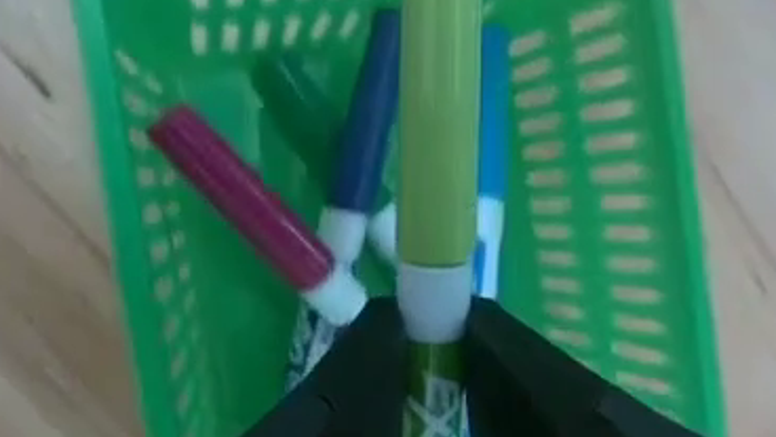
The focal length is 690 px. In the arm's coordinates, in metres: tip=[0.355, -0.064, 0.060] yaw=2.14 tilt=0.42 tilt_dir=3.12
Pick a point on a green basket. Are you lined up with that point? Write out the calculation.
Green basket: at (642, 222)
Where the gripper would land: (360, 280)
Offset right in the image ≈ 0.059 m
Offset up in the image ≈ 0.014 m
Image right, in the arm's axes = (cos(yaw), sin(yaw)) = (cos(2.14), sin(2.14)) = (-0.539, 0.842)
Image up, in the arm's axes = (-sin(yaw), cos(yaw)) = (-0.842, -0.539)
Move = offset right * image right + offset up * image up = 0.059 * (-0.539, 0.842) + 0.014 * (-0.842, -0.539) = (-0.044, 0.042) m
New position = tip + move = (0.355, -0.064) + (-0.044, 0.042) = (0.311, -0.022) m
Distance to move = sqrt((-0.044)^2 + 0.042^2) = 0.061 m
Lined up (within 0.02 m)? 0.061 >= 0.02, so no
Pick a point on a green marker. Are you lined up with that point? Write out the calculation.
Green marker: at (433, 117)
Where the gripper would land: (360, 280)
Offset right in the image ≈ -0.007 m (measured parallel to the ground, though from here the point appears right of the landing spot)
Offset up in the image ≈ 0.030 m
Image right, in the arm's axes = (cos(yaw), sin(yaw)) = (cos(2.14), sin(2.14)) = (-0.539, 0.842)
Image up, in the arm's axes = (-sin(yaw), cos(yaw)) = (-0.842, -0.539)
Move = offset right * image right + offset up * image up = -0.007 * (-0.539, 0.842) + 0.030 * (-0.842, -0.539) = (-0.021, -0.022) m
New position = tip + move = (0.355, -0.064) + (-0.021, -0.022) = (0.334, -0.086) m
Distance to move = sqrt((-0.021)^2 + (-0.022)^2) = 0.030 m
Lined up (within 0.02 m)? 0.030 >= 0.02, so no
